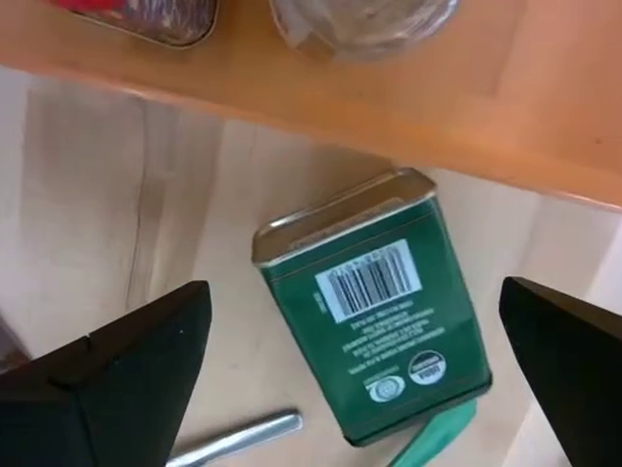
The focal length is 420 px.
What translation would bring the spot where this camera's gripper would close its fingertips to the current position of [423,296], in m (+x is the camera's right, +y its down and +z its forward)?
(0.021, 0.002, 0.025)

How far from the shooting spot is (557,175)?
0.16 m

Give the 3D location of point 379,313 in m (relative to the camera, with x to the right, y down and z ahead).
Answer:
(0.022, 0.025, 0.135)

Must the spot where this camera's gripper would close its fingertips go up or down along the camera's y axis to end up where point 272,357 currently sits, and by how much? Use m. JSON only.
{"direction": "down", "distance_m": 0.032}

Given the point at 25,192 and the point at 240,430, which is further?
the point at 240,430

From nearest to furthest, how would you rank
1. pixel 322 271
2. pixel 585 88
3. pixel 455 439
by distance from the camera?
pixel 322 271
pixel 585 88
pixel 455 439

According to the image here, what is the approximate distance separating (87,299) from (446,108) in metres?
0.14

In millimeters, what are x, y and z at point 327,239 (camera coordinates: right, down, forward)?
(5, 2, 122)

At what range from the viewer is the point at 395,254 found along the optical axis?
12.7cm

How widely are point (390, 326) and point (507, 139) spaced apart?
8.1 cm

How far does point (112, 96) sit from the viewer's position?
0.13 metres

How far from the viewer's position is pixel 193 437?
7.04 inches

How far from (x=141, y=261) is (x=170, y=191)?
0.091 ft

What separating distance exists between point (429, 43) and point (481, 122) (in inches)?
1.32

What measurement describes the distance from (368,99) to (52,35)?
0.10m

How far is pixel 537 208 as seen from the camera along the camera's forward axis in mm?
163

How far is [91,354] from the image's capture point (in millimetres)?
69

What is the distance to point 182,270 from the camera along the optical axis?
15.4 cm

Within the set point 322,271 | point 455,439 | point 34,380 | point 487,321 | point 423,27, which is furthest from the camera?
point 455,439

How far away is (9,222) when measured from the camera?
0.14m

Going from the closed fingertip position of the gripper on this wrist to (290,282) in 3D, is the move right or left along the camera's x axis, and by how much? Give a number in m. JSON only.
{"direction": "left", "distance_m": 0.021}

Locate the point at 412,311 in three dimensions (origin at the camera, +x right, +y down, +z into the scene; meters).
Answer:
(0.033, 0.025, 0.136)

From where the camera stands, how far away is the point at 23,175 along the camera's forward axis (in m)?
0.14

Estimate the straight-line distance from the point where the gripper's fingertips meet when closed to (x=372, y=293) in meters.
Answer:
0.02

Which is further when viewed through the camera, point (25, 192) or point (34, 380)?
point (25, 192)

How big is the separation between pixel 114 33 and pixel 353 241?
94 mm

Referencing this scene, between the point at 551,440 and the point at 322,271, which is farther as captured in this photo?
the point at 551,440
